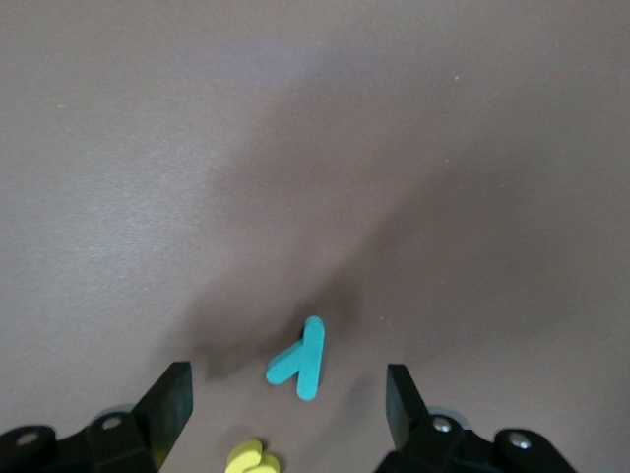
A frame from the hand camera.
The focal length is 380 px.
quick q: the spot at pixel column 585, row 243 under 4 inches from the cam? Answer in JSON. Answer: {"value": false}
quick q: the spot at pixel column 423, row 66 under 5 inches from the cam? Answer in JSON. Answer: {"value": false}
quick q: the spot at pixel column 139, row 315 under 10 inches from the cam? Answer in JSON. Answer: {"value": true}
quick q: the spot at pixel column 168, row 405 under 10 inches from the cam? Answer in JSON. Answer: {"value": true}
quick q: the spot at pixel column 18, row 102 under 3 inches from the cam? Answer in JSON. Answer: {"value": false}
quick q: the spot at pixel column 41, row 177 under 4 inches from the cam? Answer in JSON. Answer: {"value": false}
